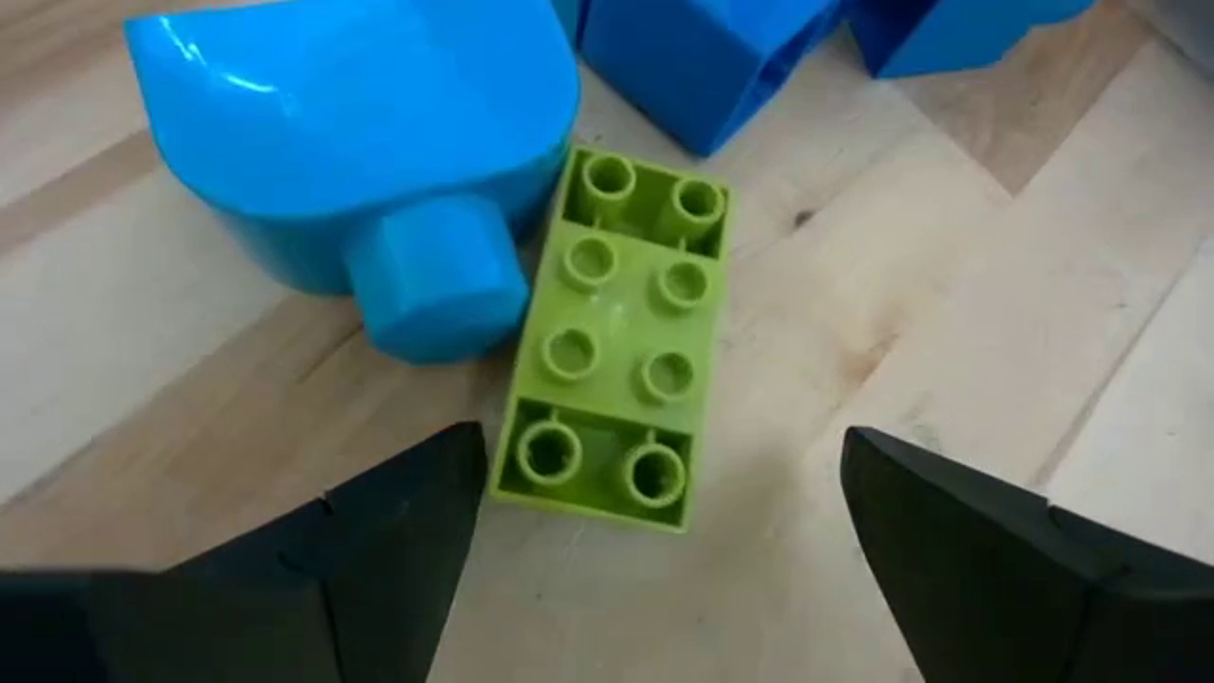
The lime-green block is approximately 3.1 centimeters in width.
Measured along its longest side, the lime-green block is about 6.1 centimeters.
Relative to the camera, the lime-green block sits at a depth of 10.1 centimeters.
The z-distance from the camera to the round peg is 9.0 centimeters.
